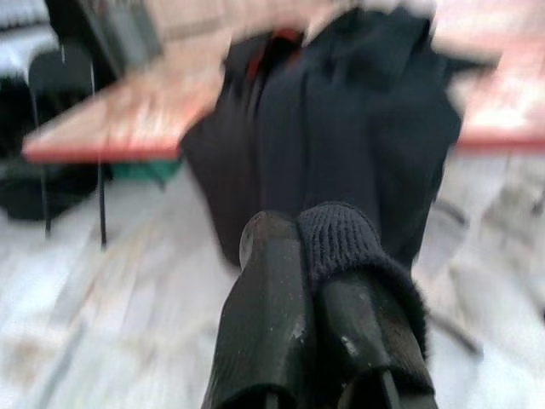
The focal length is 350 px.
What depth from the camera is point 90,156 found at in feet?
1.703

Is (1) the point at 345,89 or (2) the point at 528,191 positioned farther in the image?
(2) the point at 528,191

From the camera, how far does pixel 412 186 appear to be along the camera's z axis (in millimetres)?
290

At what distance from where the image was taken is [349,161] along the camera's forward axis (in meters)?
0.293

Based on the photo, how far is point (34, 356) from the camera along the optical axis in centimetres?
108.5

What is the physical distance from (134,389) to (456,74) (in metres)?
1.035

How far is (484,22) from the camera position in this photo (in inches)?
21.70

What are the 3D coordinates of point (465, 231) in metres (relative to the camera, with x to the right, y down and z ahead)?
(0.613, 0.088, 1.117)

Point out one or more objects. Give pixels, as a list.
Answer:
- black knit garment [345,234]

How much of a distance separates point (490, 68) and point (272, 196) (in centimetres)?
30.6

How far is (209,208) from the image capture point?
16.34 inches

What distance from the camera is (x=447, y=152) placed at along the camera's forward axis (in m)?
0.291

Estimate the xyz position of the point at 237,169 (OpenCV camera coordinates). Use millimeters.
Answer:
(-41, -35, 359)

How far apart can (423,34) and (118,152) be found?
0.409 meters

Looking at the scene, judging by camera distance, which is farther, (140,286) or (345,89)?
(140,286)

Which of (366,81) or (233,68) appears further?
(233,68)

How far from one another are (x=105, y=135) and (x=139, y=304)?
2.622 ft

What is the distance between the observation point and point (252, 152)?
0.342 m
